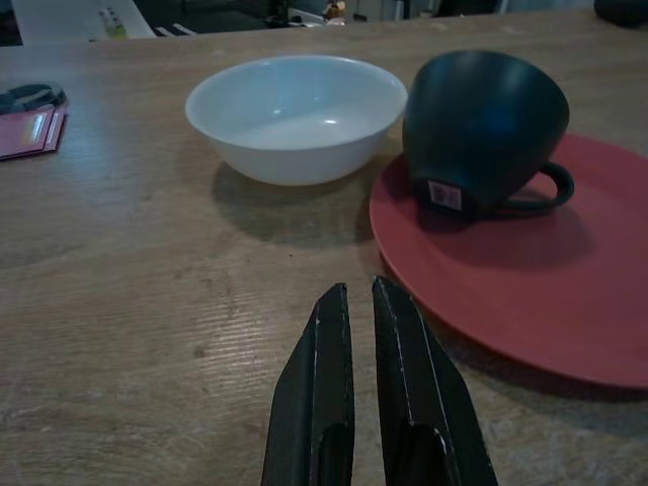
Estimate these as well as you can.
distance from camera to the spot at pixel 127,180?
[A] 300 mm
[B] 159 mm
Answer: A
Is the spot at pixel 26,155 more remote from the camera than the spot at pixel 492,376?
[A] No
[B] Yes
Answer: B
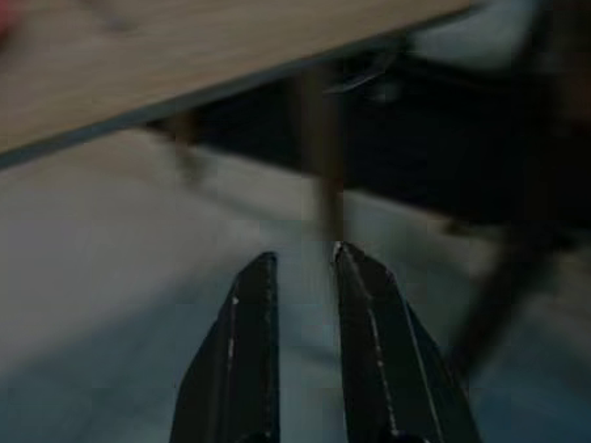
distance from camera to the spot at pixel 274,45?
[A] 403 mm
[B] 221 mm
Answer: A
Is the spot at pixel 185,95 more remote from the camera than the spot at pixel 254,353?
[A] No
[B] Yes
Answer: B
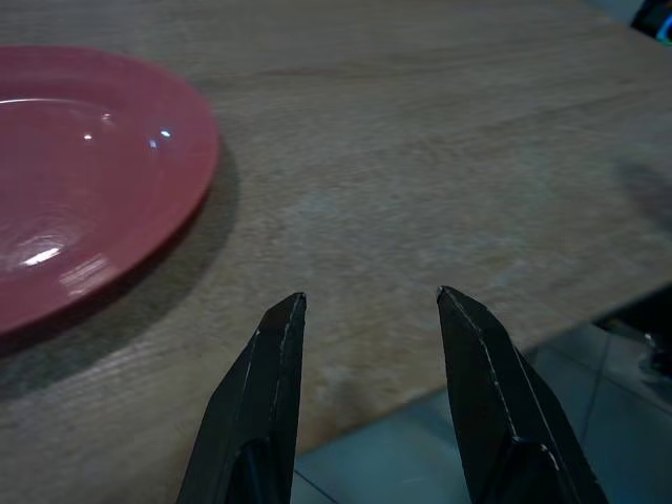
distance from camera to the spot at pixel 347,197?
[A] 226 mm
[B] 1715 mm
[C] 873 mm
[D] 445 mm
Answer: A
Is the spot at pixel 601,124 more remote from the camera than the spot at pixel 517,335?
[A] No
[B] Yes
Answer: B
